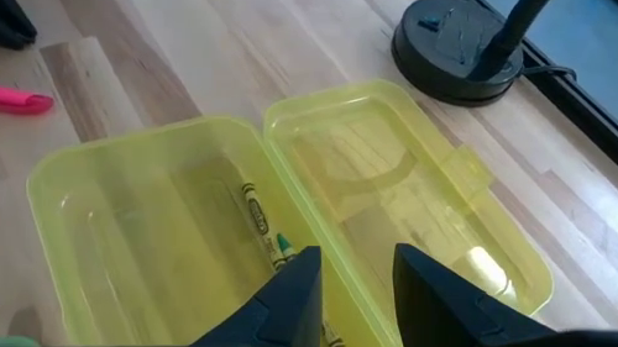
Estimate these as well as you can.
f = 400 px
### what depth is the spot at pixel (617, 190) at
Measure in centimetres. Answer in a sentence.
Relative to the camera, the spot at pixel (617, 190) sits at a depth of 34.9cm.

### In terms of distance to the camera, which is greater: the crayon near (265, 231) or the spot at pixel (605, 41)? Answer in a sentence.
Out of the crayon near (265, 231) and the spot at pixel (605, 41), the one further from the camera is the spot at pixel (605, 41).

### Which is farther from the spot the photo was taken from, the spot at pixel (326, 82) or the spot at pixel (371, 335)? Answer in a sentence.
Between the spot at pixel (371, 335) and the spot at pixel (326, 82), the one that lies farther from the camera is the spot at pixel (326, 82).

### How far away does the spot at pixel (76, 83) sit from the point where this was shot? Measure in centimetres. Answer in a sentence.
Relative to the camera, the spot at pixel (76, 83) sits at a depth of 32.0cm.

### Let me check the distance from the crayon near (265, 231) to the spot at pixel (326, 82). Measure in centimetres. Answer in a sentence.
The distance separating the crayon near (265, 231) and the spot at pixel (326, 82) is roughly 16.0cm.

### the depth at the spot at pixel (90, 79)? Measure in centimetres. Answer in a sentence.
The spot at pixel (90, 79) is at a depth of 32.5cm.

